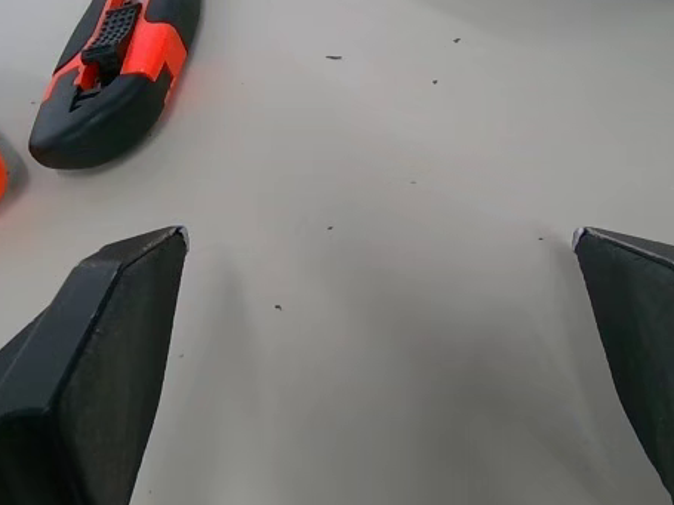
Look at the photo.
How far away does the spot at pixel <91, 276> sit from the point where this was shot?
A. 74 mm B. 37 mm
A
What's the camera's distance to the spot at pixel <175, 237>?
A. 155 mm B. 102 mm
B
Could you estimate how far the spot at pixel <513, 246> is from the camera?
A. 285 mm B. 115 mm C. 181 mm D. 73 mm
B
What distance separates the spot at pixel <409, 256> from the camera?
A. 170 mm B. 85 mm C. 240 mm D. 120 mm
D
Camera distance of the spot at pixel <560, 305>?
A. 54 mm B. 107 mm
B
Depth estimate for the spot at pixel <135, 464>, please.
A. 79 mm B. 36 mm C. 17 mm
A
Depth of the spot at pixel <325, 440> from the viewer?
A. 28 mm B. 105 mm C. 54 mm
B
